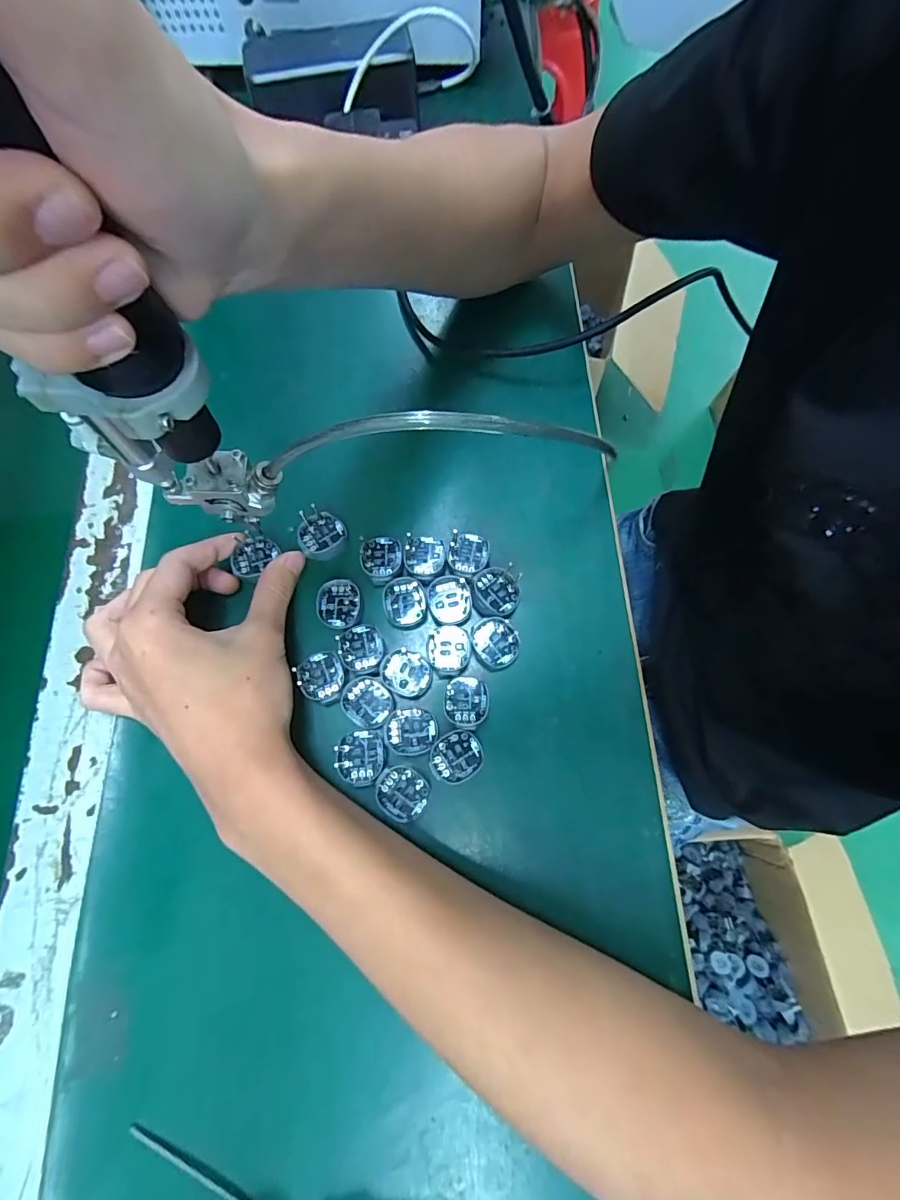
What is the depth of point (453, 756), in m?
0.24
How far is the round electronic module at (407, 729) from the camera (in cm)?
24.9
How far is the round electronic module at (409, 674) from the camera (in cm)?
25.9
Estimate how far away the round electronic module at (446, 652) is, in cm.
26.2
